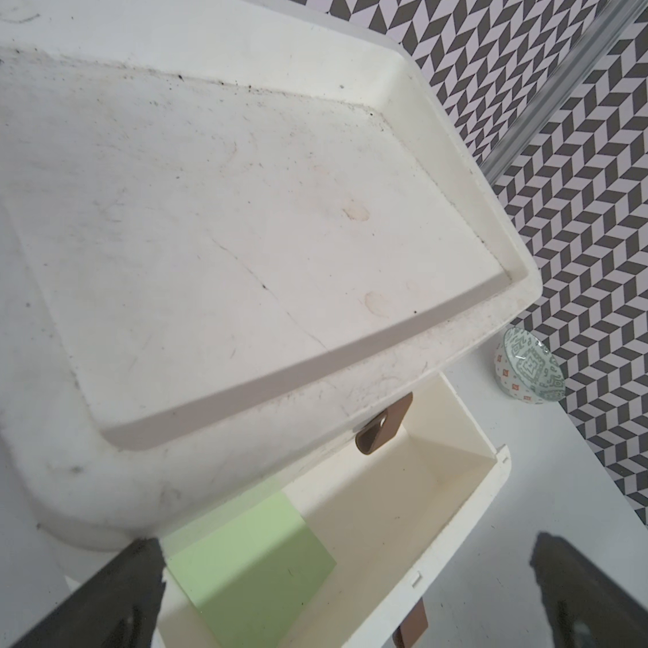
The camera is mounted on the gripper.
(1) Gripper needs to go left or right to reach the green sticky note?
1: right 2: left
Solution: 2
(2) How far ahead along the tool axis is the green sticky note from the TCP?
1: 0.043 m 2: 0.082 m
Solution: 2
